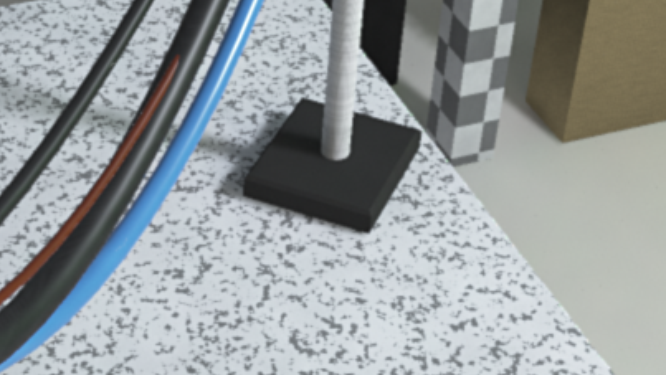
Camera distance of the surface at (27, 184)?
A. 0.48 meters
B. 0.29 meters
A
distance camera the surface at (602, 149)
A. 2.45 meters
B. 1.41 meters
C. 7.38 meters
D. 4.26 meters
A
the camera and the surface at (470, 9) less than 5 meters apart?
A. Yes
B. No
A
Is the surface at (258, 197) more distant from the camera than 0.56 meters?
A. Yes
B. No
A
Would you say the surface at (276, 204) sits under 0.3 meters away from the camera?
A. No
B. Yes
A
